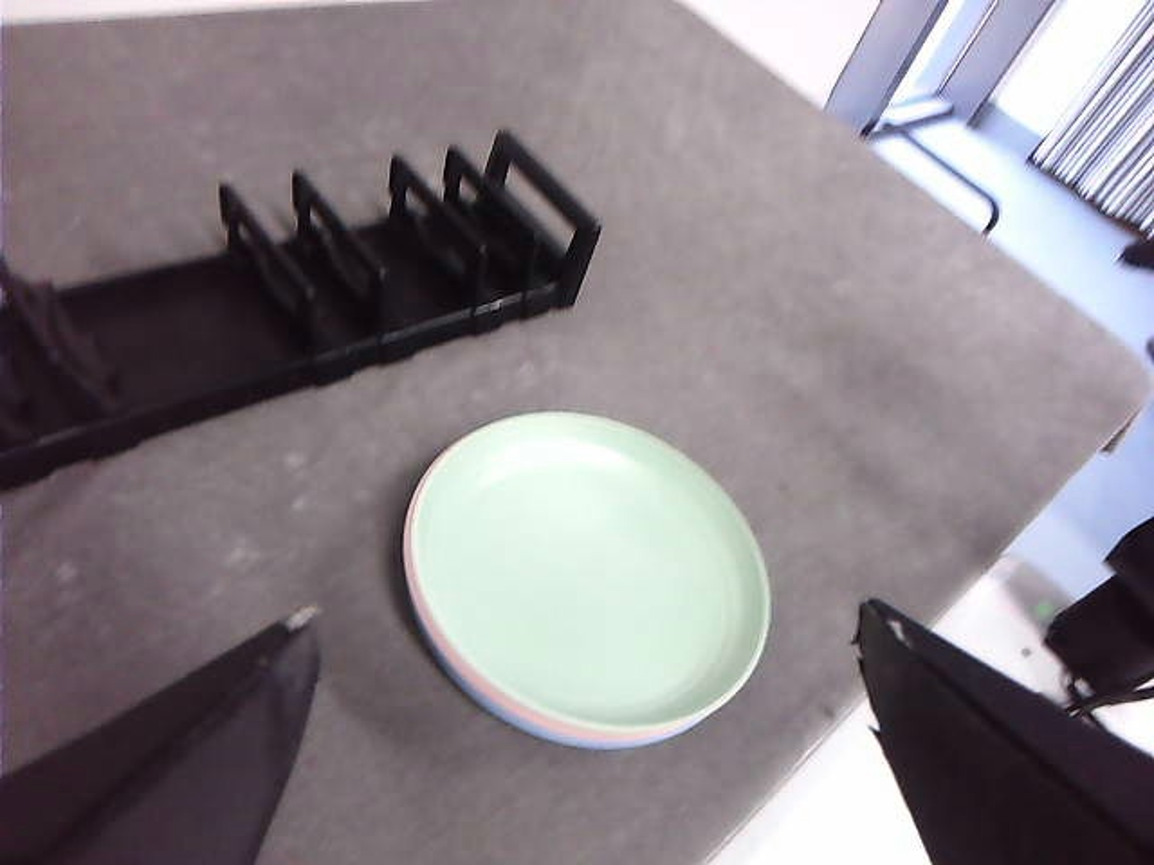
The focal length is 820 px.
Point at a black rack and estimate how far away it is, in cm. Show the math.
Position in the image: (114, 361)
Opposite edges: (253, 215), (308, 385)
Size in pixels = sqrt((308 - 253)^2 + (385 - 215)^2) = 179 px
Physical size ≈ 10.4 cm
Distance = focal length * physical size / size in pixels = 820 * 10.4 / 179 = 47.6 cm
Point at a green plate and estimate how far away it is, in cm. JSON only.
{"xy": [590, 586], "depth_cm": 47.2}
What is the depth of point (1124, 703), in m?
0.54
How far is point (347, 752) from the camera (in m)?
0.38
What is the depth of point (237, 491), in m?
0.45
